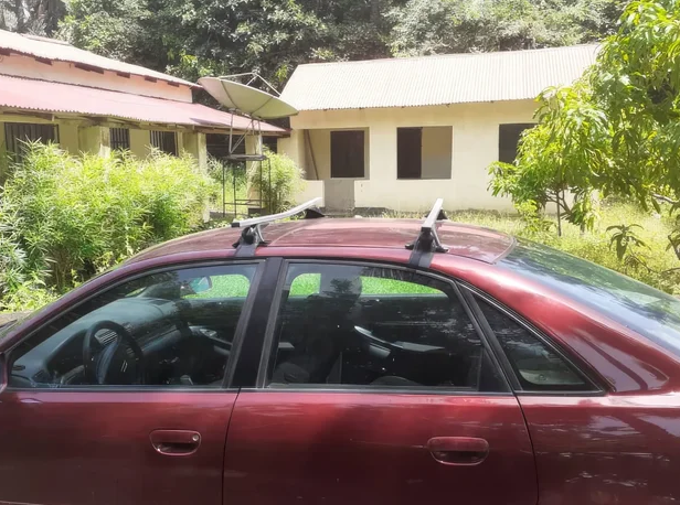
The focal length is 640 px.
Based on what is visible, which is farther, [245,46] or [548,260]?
[245,46]

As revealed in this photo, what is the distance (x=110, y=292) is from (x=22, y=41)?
14.1 metres

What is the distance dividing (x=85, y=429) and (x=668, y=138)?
4.53 metres

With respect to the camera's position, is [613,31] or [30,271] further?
[613,31]

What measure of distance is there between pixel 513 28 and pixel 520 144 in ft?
51.6

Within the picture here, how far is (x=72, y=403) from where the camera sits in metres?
2.18

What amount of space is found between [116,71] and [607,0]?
57.2 feet

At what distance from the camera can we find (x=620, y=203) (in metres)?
14.4

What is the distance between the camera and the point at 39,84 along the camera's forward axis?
38.4 feet

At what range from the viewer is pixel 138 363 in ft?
7.79

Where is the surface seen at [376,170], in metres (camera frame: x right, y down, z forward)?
(0.99, -2.22, 17.29)

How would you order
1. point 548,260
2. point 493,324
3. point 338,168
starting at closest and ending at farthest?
point 493,324 → point 548,260 → point 338,168

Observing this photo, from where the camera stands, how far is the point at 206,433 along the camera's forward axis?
202 centimetres

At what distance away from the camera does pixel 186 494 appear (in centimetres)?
203

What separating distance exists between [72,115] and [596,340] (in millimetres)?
10264

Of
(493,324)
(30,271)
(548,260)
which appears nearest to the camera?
(493,324)

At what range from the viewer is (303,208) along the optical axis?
8.77 ft

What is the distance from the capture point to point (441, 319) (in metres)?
2.14

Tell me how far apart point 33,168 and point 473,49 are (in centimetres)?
1856

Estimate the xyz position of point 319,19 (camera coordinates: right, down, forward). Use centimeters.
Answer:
(-77, -871, 2391)

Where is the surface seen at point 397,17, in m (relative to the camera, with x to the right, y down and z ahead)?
(2.14, -8.75, 23.90)

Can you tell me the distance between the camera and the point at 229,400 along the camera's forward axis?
2060 millimetres

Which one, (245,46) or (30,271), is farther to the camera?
(245,46)
